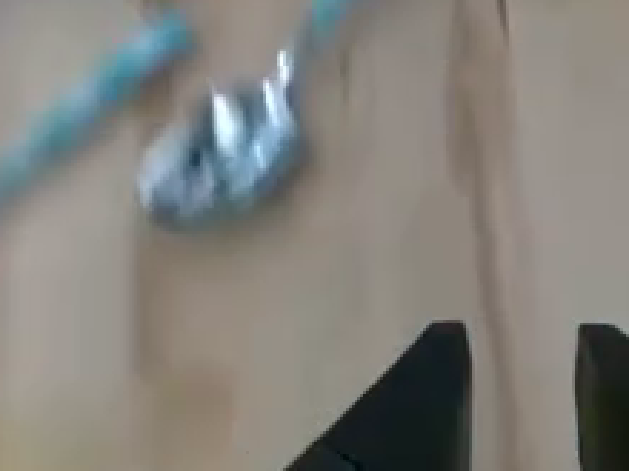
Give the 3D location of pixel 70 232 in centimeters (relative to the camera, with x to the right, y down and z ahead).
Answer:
(-8.1, -0.1, 32.8)

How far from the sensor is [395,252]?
0.284 m

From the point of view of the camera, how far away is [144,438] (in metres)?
0.296

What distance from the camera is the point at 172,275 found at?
1.015 ft

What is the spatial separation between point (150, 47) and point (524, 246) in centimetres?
14.8

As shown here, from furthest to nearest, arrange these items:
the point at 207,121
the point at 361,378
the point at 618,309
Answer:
the point at 207,121, the point at 361,378, the point at 618,309

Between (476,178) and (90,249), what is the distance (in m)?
0.132

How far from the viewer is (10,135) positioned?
0.350 meters

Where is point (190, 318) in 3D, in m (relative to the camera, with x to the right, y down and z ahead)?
(-0.038, 0.026, 0.303)

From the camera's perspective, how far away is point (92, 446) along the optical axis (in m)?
0.301

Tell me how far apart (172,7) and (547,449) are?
204 millimetres

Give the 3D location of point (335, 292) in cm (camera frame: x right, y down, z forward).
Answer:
(0.7, 1.7, 28.7)

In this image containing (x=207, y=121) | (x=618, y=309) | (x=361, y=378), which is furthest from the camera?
(x=207, y=121)

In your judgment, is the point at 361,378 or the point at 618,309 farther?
the point at 361,378

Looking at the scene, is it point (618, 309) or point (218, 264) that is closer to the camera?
point (618, 309)

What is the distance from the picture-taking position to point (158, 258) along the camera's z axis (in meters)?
0.313

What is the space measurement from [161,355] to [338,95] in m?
0.101

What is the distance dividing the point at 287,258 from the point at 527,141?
8.4 cm

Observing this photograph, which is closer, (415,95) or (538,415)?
(538,415)

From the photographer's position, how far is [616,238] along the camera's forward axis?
10.27 inches

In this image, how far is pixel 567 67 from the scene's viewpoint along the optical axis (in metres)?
0.281

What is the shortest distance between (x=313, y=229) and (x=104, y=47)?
0.371ft

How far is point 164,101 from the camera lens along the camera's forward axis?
0.330m
